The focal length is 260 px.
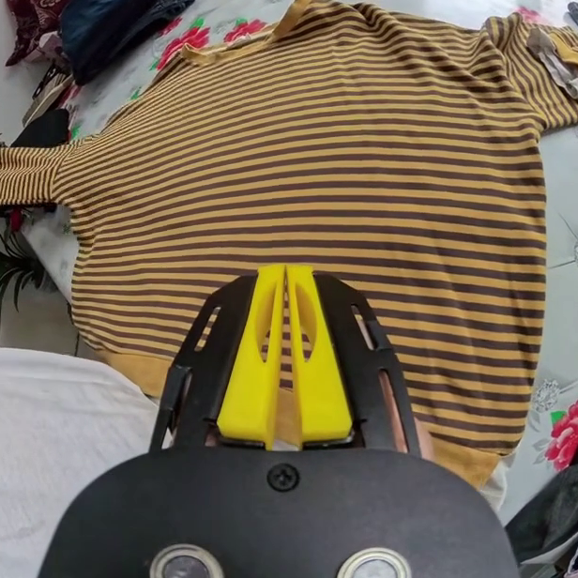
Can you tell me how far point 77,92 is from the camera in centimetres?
56.3

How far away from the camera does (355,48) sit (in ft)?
0.787

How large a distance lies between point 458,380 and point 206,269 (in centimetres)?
27.6

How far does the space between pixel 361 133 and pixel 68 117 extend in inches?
33.72

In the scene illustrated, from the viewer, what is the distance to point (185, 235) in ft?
0.991

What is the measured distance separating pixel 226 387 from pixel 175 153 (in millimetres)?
357

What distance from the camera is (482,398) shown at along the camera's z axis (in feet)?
0.618

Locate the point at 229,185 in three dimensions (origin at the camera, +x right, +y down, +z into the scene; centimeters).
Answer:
(-6.8, -11.9, 28.3)

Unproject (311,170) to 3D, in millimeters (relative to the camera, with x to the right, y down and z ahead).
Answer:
(24, -119, 249)

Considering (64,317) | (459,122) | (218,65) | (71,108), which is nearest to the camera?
(459,122)

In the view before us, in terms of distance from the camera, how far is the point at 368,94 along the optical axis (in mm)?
229

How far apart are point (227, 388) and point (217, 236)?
0.242 metres

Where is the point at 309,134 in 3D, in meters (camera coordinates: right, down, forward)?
(0.023, -0.163, 0.250)

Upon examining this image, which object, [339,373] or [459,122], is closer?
[339,373]

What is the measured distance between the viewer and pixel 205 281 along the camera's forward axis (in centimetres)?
28.5

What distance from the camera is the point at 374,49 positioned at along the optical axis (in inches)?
8.99

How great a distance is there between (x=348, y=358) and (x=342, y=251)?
173 millimetres

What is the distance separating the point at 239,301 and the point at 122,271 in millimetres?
328

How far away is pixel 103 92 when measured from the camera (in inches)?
18.88

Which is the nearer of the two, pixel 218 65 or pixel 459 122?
pixel 459 122

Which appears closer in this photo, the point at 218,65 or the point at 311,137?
the point at 311,137

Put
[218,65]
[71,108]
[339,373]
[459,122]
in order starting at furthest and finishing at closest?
[71,108] → [218,65] → [459,122] → [339,373]

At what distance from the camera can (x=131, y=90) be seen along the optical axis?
42.3cm
